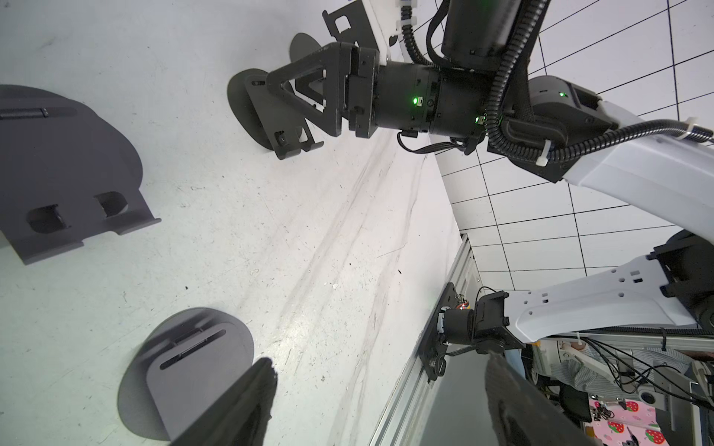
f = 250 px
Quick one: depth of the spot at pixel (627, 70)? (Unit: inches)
17.6 in
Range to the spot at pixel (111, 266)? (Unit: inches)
6.6 in
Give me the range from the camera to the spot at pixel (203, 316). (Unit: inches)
8.0 in
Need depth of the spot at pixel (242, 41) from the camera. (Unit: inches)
10.6 in
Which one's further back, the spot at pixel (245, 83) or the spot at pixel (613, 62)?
the spot at pixel (613, 62)
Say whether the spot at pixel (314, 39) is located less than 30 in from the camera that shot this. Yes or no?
yes
